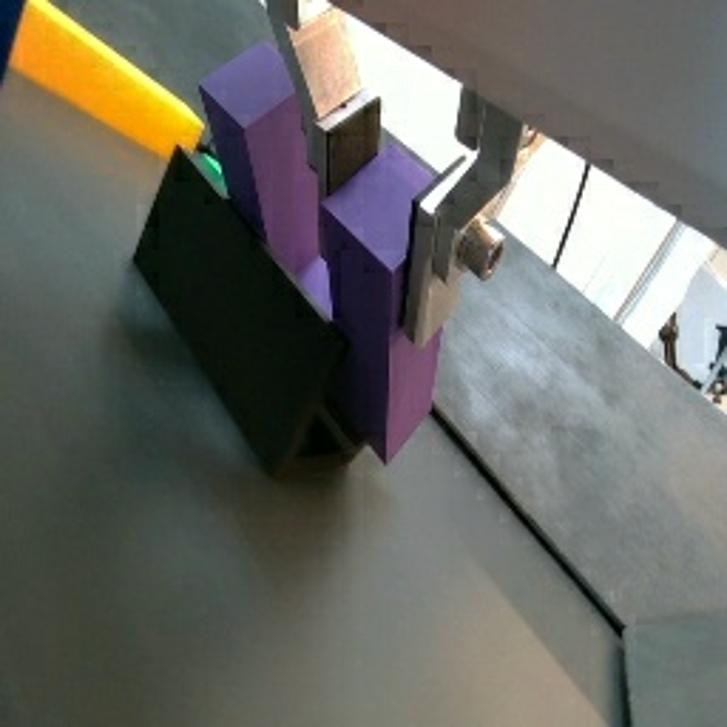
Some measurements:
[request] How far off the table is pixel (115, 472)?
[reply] 0.000 m
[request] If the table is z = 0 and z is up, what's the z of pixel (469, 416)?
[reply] 0.020 m
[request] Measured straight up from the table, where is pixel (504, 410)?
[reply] 0.038 m
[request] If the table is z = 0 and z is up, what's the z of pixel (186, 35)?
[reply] 0.075 m
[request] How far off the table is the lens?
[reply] 0.085 m
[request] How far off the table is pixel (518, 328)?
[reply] 0.088 m
